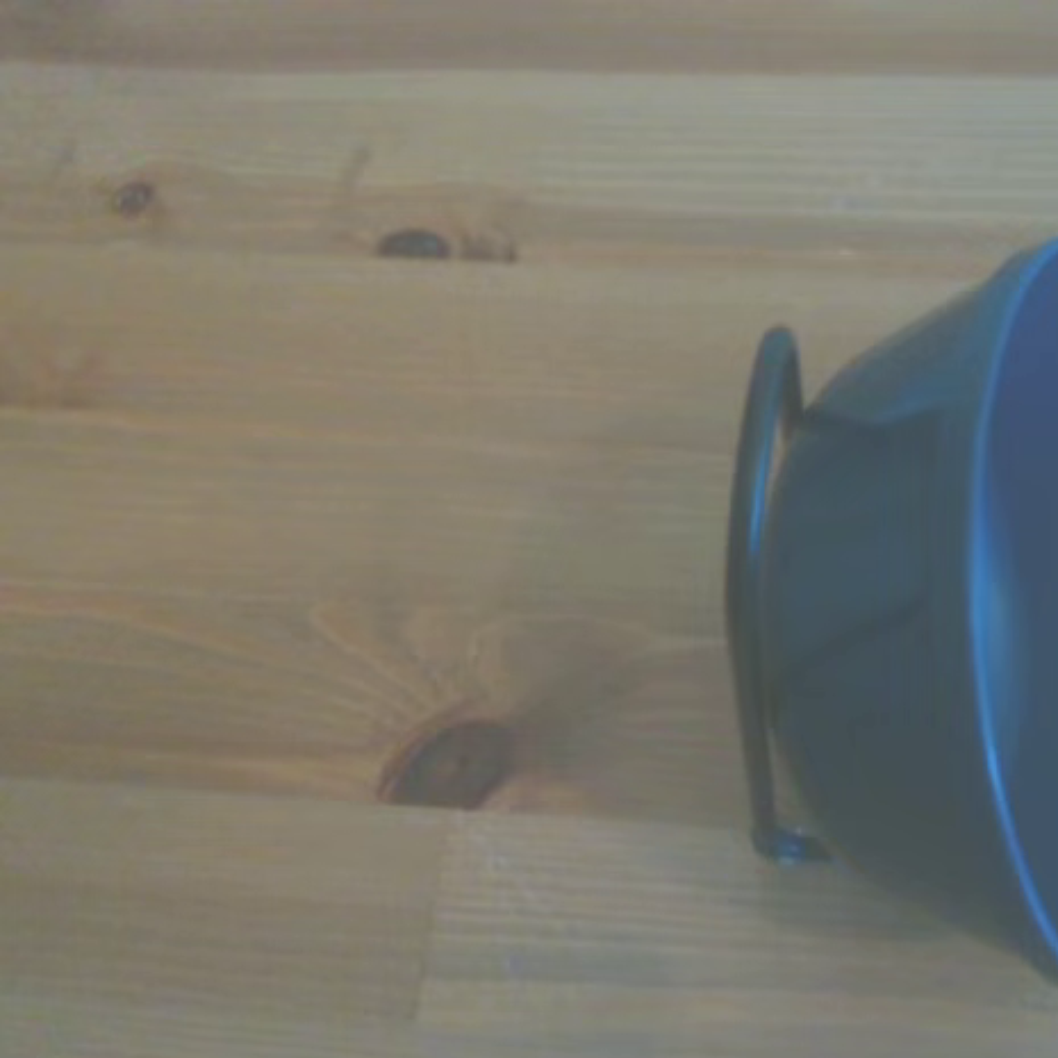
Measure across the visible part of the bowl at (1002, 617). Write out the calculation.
True size ≈ 12.4 cm
Opposite edges: (1026, 250), (1050, 975)
Size in the image = √((1050 - 1026)² + (975 - 250)²) = 725 px
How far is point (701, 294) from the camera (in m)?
0.351
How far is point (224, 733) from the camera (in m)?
0.323
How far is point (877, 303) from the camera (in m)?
0.346
